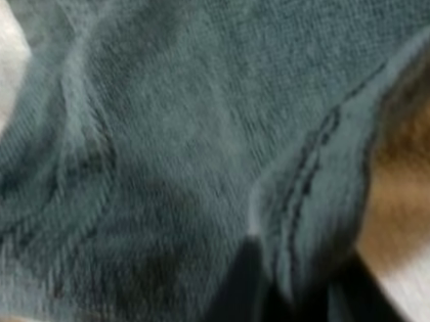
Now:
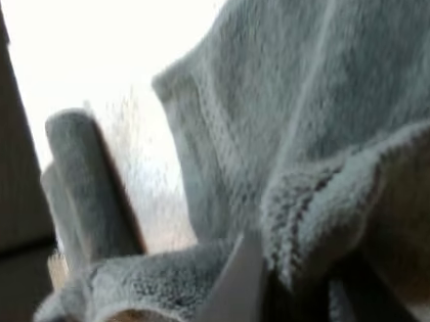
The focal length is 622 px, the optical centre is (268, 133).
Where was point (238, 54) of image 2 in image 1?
out of view
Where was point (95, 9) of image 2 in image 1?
out of view
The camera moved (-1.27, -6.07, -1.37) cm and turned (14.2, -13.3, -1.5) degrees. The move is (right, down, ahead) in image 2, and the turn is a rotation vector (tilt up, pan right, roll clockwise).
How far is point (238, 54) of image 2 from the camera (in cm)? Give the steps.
In image 1: out of view, so can't triangulate
Depth by eye ≈ 28.4 cm
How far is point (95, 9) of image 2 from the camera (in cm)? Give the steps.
In image 1: out of view, so can't triangulate
Depth by eye ≈ 41.6 cm
